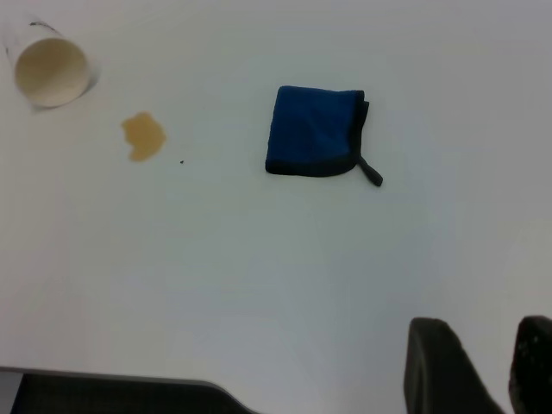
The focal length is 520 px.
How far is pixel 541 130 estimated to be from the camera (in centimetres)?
60.1

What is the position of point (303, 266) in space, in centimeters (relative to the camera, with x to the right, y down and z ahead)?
(3.2, 5.5, 51.8)

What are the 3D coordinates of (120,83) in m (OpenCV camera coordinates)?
(-0.189, -0.162, 0.664)

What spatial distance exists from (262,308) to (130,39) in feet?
1.394

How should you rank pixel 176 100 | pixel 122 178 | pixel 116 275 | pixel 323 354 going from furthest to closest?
pixel 176 100 → pixel 122 178 → pixel 116 275 → pixel 323 354

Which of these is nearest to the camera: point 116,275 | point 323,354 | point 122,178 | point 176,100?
point 323,354

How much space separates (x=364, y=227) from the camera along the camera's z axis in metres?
0.541

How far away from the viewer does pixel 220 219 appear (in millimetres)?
552

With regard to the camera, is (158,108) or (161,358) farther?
(158,108)

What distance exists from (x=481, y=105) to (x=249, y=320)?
1.233ft

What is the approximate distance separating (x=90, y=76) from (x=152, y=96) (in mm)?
90

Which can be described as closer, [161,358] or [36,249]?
[161,358]

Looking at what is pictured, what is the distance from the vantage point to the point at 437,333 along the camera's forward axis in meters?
0.114

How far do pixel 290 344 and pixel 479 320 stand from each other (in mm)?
174

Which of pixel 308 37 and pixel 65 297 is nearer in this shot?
pixel 65 297

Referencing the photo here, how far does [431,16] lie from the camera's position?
0.712m

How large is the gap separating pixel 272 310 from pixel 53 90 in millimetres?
387

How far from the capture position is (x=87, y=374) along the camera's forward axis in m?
0.471

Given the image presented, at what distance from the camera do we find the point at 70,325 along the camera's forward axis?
0.495 metres

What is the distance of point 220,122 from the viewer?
0.624 m

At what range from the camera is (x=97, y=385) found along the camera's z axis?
466 mm

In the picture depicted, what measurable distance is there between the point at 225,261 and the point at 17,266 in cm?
20.8

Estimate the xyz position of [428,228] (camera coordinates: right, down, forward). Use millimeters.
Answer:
(160, 18, 537)
